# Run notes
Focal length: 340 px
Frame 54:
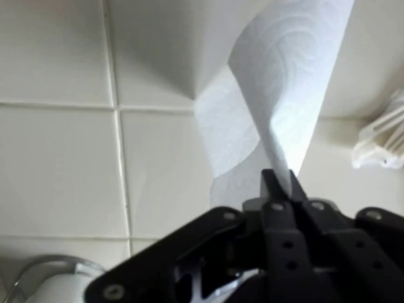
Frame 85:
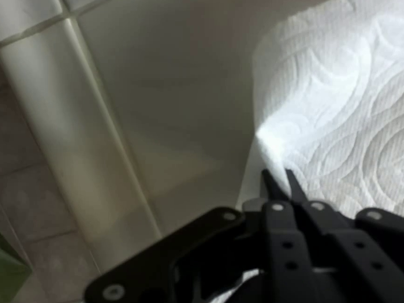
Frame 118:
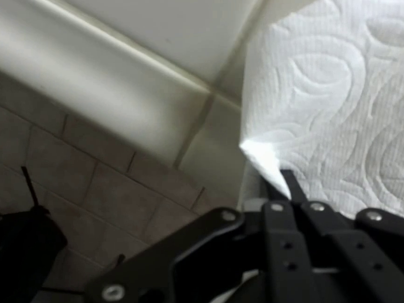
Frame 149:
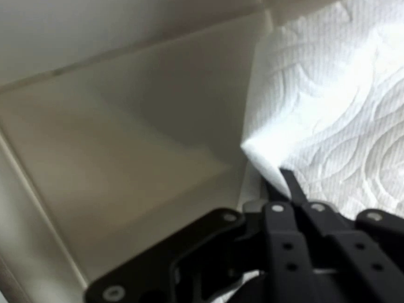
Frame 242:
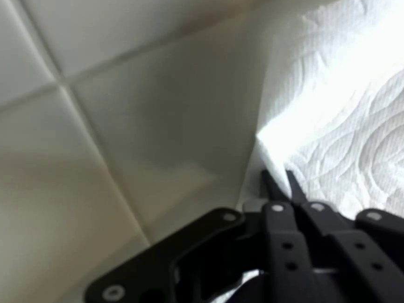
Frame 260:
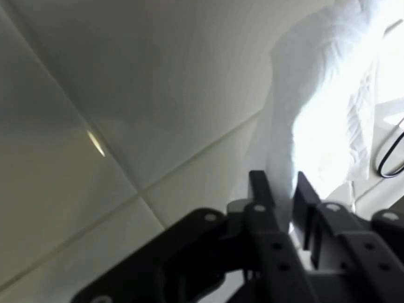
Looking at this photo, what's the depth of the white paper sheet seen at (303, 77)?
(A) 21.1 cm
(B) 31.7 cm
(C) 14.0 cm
C
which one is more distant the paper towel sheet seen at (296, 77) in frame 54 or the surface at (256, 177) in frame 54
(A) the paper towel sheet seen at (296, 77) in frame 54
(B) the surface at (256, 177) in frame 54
B
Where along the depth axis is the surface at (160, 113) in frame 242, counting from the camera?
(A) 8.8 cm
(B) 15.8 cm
B
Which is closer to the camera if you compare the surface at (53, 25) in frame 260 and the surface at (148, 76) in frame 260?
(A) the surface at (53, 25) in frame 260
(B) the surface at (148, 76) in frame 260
A
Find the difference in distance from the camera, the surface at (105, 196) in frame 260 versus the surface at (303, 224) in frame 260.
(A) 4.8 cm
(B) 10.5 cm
A
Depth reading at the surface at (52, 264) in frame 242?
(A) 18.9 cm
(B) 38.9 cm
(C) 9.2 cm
A
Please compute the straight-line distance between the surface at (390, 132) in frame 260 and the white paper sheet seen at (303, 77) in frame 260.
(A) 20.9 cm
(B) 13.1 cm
A
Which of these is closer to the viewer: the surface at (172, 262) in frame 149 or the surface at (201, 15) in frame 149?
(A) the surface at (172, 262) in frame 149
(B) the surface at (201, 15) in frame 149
A
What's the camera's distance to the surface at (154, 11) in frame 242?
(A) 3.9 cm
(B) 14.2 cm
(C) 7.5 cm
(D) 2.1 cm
B
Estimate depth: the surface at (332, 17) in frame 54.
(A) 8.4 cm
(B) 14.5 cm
B
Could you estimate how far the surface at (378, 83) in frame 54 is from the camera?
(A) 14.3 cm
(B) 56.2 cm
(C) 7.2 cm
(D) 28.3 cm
D
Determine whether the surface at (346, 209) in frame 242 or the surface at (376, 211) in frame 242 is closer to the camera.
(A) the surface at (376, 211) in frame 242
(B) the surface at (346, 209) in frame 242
A
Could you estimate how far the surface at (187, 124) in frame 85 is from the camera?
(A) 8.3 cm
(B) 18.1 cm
B
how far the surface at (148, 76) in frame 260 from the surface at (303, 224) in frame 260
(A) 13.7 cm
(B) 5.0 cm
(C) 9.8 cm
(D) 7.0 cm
C
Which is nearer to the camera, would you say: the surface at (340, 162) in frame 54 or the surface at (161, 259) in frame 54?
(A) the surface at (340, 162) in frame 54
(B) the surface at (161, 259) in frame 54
B
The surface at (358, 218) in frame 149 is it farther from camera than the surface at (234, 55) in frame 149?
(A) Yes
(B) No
B
